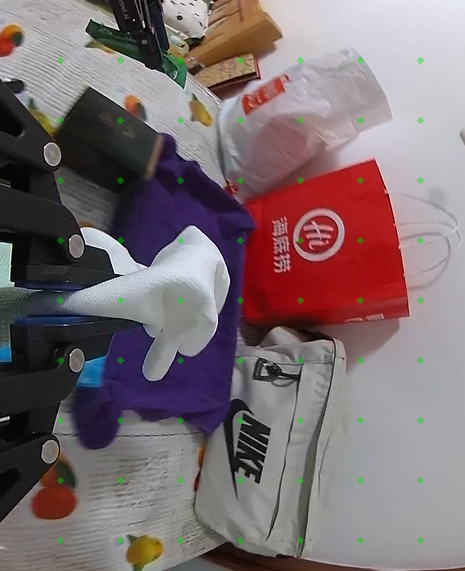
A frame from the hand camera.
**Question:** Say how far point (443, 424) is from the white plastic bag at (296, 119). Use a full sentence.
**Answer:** The segment joining point (443, 424) and the white plastic bag at (296, 119) has a length of 21.5 in.

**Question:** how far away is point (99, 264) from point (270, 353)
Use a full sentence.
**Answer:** Measured point to point, point (270, 353) and point (99, 264) are 14.3 in apart.

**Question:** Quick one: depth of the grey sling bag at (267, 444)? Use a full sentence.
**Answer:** From the viewpoint of this photo, the grey sling bag at (267, 444) is 13.4 in away.

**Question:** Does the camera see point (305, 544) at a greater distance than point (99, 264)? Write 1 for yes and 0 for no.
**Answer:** 1

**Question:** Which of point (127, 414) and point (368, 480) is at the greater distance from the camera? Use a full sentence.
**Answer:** Measured from the camera, the farther of point (127, 414) and point (368, 480) is point (368, 480).

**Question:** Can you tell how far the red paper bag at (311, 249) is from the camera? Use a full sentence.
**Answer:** Relative to the camera, the red paper bag at (311, 249) sits at a depth of 17.1 in.

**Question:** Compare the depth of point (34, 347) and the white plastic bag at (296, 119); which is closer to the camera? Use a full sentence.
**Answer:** Looking at point (34, 347) and the white plastic bag at (296, 119), the camera sits closer to point (34, 347).

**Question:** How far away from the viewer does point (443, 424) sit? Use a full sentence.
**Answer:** The camera is separated from point (443, 424) by 13.5 in.

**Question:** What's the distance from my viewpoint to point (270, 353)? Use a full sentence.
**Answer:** Looking through the camera, point (270, 353) is about 16.6 in away.

